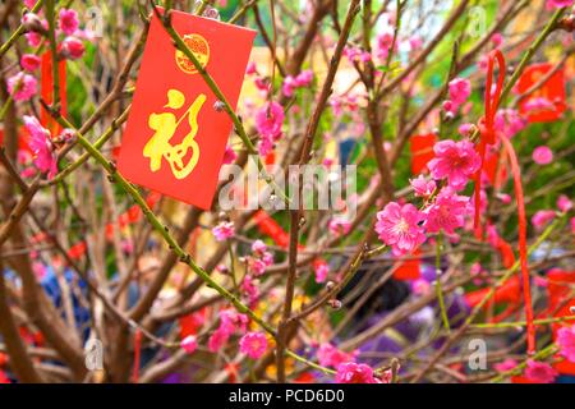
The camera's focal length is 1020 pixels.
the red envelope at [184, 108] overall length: 112 mm
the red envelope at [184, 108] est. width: 61 mm
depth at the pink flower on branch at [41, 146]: 638 mm
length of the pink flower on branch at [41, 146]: 41 mm
